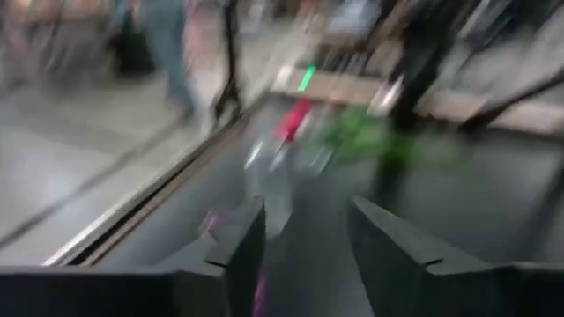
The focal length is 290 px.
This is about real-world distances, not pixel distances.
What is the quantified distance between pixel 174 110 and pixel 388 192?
7.519 feet

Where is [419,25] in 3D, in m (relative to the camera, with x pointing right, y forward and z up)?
(0.219, 0.458, 0.219)

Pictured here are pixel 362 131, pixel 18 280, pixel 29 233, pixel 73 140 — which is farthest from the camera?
pixel 73 140

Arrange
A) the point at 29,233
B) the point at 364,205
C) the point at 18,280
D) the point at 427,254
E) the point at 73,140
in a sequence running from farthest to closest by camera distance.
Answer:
the point at 73,140, the point at 29,233, the point at 364,205, the point at 427,254, the point at 18,280

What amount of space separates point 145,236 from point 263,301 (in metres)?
0.183

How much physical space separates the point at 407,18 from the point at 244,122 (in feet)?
1.147

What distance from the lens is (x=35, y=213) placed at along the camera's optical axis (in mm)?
1548

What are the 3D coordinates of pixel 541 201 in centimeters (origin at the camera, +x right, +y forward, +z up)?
(38.0, 41.6, -5.9)

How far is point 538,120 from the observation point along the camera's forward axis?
58.4 cm

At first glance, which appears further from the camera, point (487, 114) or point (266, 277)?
point (487, 114)

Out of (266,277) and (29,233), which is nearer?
(266,277)

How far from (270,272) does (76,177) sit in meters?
1.921

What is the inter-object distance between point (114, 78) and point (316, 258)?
130.31 inches

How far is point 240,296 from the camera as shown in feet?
0.221

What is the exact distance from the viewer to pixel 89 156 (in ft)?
6.336

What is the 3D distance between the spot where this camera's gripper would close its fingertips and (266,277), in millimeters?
251

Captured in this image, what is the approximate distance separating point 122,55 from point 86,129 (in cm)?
99.8

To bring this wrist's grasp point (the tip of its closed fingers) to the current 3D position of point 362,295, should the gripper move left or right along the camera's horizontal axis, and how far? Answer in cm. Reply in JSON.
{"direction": "right", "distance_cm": 7.7}

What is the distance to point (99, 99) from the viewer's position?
8.458 feet

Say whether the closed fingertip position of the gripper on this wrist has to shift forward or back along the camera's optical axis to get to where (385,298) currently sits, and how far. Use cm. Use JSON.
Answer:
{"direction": "back", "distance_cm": 3.3}

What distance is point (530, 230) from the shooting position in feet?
1.235

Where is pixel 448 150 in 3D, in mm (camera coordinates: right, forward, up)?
(297, 514, 20)

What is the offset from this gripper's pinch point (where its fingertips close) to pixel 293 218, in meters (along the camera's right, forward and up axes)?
(0.004, 0.288, -0.061)

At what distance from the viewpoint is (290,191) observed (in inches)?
17.29

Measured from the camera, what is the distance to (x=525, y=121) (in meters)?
0.583

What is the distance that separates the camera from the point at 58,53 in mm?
2776

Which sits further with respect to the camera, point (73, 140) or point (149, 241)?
point (73, 140)
